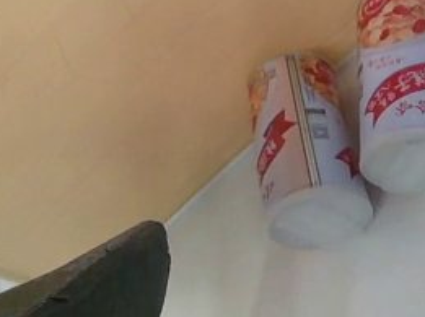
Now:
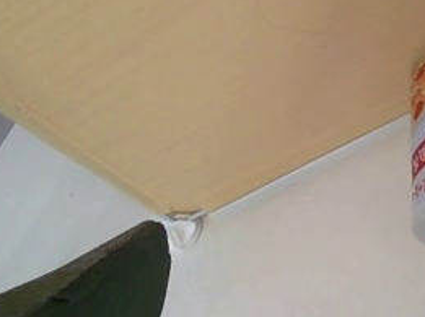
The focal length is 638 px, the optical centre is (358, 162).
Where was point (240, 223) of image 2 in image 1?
hidden
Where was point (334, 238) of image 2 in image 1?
[218, 267]
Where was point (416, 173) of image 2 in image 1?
[260, 183]
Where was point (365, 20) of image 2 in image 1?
[180, 53]
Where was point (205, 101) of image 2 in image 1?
[53, 169]
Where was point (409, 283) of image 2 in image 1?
[289, 290]
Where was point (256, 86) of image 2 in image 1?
[98, 142]
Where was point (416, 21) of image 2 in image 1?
[231, 42]
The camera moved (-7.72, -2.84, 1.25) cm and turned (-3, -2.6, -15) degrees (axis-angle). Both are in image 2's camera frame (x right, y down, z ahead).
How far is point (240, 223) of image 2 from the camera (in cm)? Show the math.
Match in image 1: hidden, so can't triangulate
Depth: about 50.7 cm
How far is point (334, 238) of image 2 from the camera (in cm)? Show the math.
Match in image 1: (218, 267)
Lens distortion: small
Without the rotation = (218, 267) rotated by (3, 2.6, 15) degrees = (231, 197)
Disparity in x = 231 - 334 = -103 px
Pixels from centre = 231 - 358 = -127 px
Depth = (focal length * move right - pixels from centre * move ahead) / disparity = (638 * (-7.72) - (-127) * 1.25) / (-103) = (-4925.36 - (-158.75)) / (-103) = -4766.61 / (-103) = 46.3 cm
